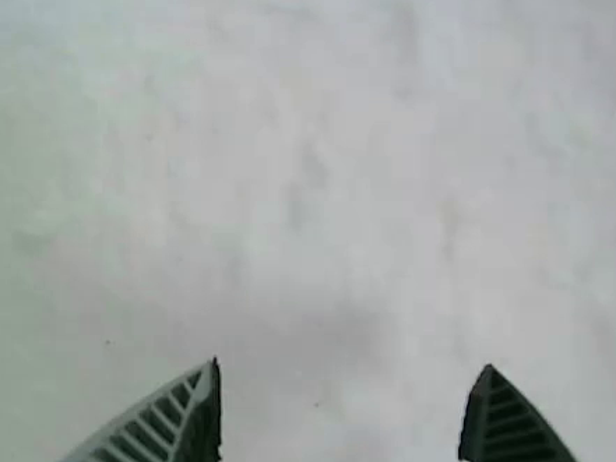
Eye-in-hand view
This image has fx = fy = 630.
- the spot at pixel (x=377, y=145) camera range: 15.9 centimeters
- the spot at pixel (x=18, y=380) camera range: 16.1 centimeters
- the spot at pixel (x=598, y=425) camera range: 14.6 centimeters
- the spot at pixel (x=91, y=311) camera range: 16.1 centimeters
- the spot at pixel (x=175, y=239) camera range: 16.1 centimeters
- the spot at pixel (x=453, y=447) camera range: 14.8 centimeters
